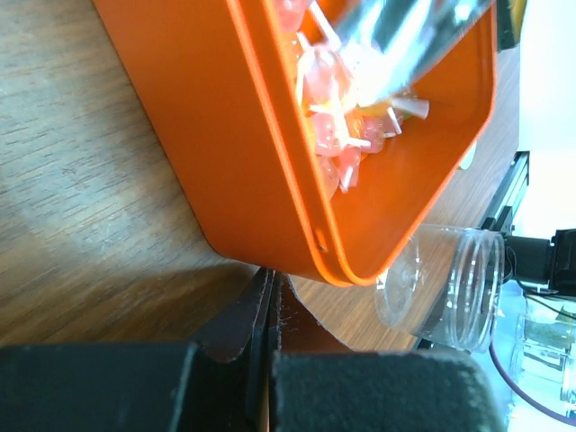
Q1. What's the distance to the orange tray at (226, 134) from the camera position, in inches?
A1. 3.6

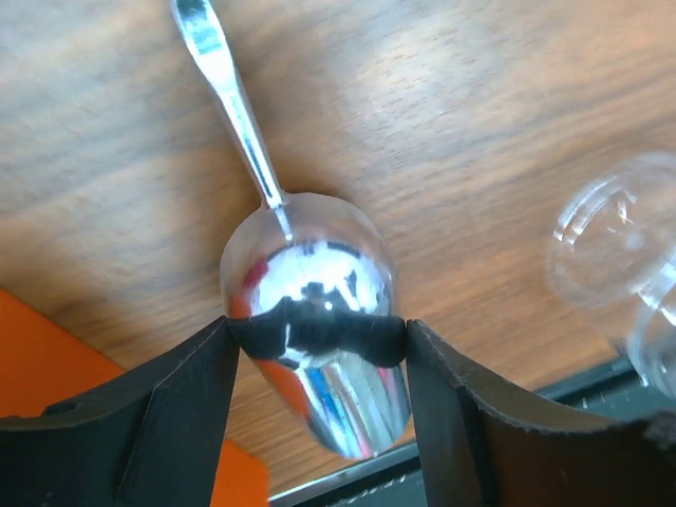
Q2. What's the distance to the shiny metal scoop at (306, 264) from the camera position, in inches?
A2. 4.9

